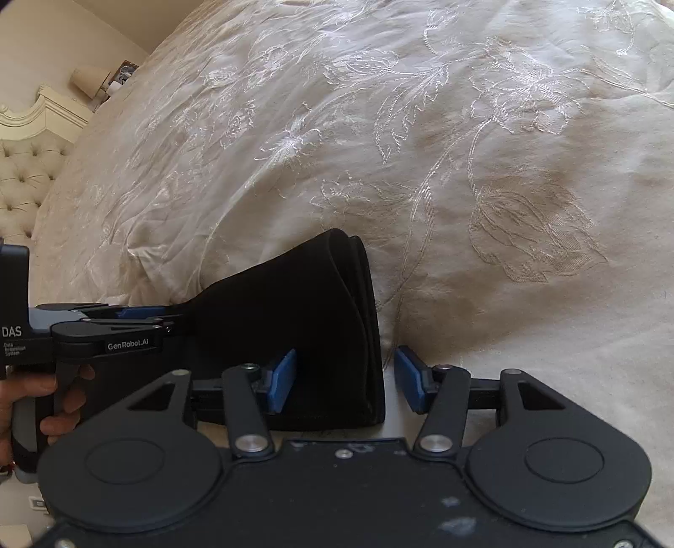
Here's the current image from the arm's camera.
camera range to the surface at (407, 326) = 13.7 cm.
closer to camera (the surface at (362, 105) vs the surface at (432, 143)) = The surface at (432, 143).
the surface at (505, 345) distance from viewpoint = 11.4 cm.
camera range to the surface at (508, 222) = 12.5 cm.
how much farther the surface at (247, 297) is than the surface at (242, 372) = 7.6 cm.
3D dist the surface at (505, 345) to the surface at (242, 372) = 9.9 cm.
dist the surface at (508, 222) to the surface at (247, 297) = 13.5 cm.
